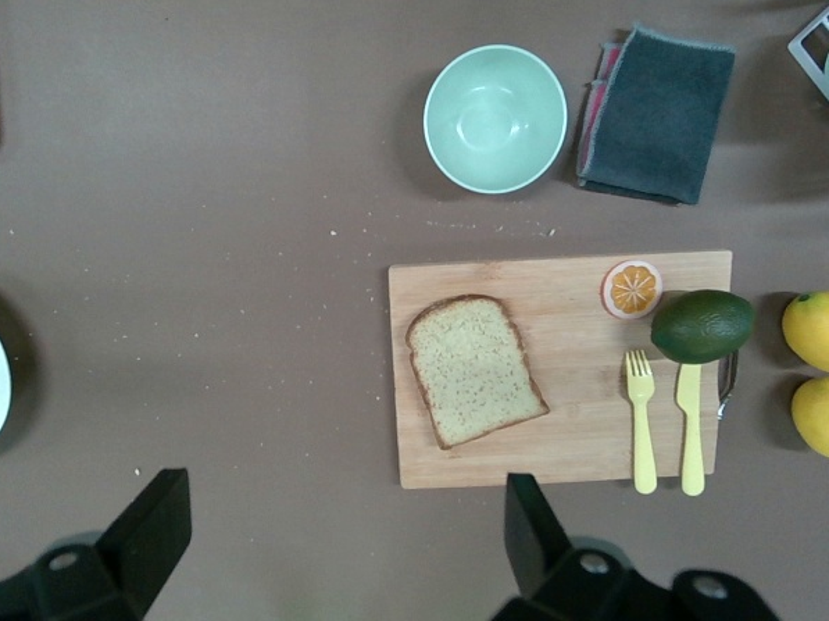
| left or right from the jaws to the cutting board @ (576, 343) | right |
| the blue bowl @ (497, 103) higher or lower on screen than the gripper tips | higher |
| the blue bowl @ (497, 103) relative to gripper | 0.113 m to the right, 0.189 m up and 0.341 m forward |
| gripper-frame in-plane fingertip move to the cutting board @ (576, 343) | 0.199 m to the right and 0.035 m down |
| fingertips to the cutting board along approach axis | 0.359 m |
